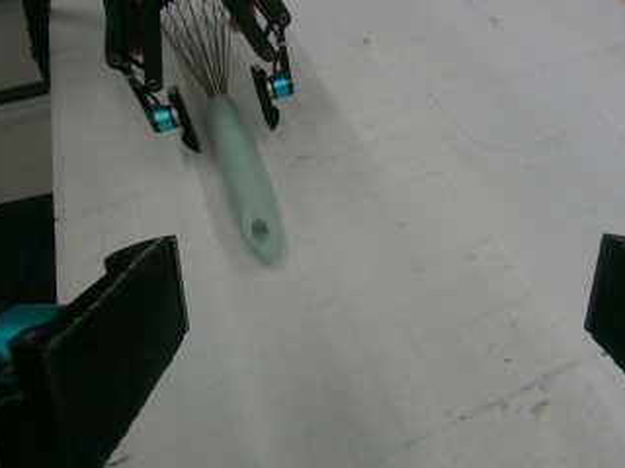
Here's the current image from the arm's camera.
**At what distance from the camera does the whisk appear?
A: 8.1 centimeters
B: 3.7 centimeters
C: 38.7 centimeters
D: 17.8 centimeters**
C

**Depth of the pale green handle from the viewer?
A: 5.5 centimeters
B: 2.6 centimeters
C: 25.1 centimeters
D: 11.7 centimeters**
C

**need width of the pale green handle**
2.6 centimeters

